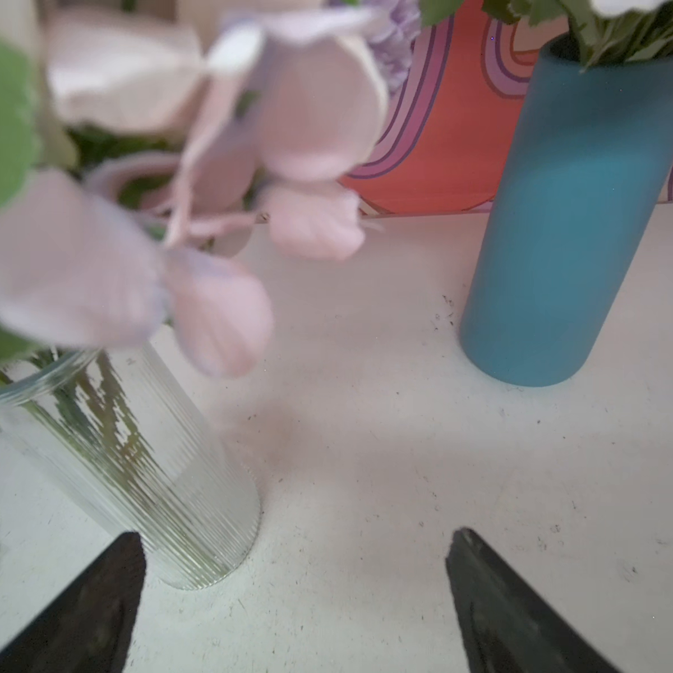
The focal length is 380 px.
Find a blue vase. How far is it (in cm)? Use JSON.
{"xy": [603, 120], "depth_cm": 18.3}
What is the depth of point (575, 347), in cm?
27.5
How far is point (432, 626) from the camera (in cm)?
22.4
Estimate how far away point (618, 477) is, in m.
0.26
